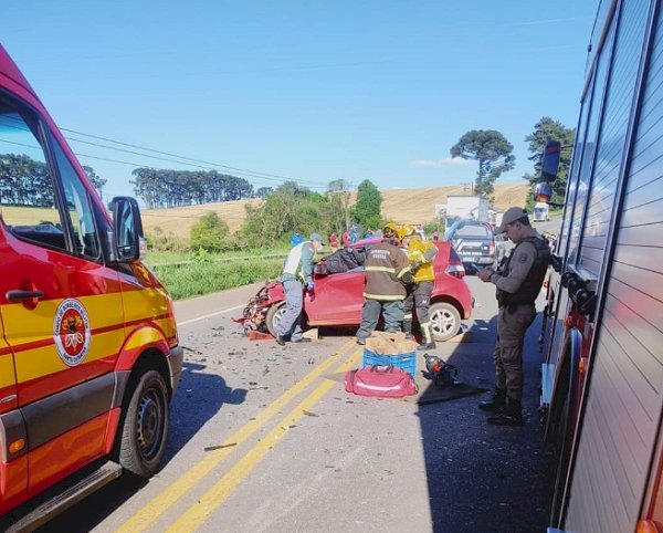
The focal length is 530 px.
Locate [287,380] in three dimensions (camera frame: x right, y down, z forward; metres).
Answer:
(-0.51, 1.34, 6.25)

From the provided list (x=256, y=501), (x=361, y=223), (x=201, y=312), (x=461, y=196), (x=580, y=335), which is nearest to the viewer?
(x=580, y=335)

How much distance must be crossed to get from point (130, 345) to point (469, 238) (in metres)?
19.0

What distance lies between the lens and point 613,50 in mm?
3289

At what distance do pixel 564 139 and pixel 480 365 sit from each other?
26.8 metres

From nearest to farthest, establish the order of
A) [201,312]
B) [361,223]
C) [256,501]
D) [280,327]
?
[256,501], [280,327], [201,312], [361,223]

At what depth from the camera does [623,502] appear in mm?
1398

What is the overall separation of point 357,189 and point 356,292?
172 ft

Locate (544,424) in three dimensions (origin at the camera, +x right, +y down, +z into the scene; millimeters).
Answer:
(1730, 1281, 4332)

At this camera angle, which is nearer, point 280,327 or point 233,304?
point 280,327

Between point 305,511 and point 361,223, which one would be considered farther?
point 361,223

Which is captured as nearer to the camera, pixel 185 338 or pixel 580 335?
pixel 580 335

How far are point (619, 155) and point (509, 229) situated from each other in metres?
2.31

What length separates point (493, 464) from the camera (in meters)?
4.04

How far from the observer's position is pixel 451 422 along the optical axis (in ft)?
16.1

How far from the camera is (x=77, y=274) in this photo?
290 cm

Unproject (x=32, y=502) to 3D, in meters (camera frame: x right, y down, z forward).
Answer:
(-1.47, 1.16, 2.62)

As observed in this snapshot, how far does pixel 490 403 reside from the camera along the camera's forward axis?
5.23 m

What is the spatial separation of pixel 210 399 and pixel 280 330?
8.64ft

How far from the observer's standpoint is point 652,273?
1.52 meters

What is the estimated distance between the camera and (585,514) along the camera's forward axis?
1853mm

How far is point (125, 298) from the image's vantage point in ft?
11.2

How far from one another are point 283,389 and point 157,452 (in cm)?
219
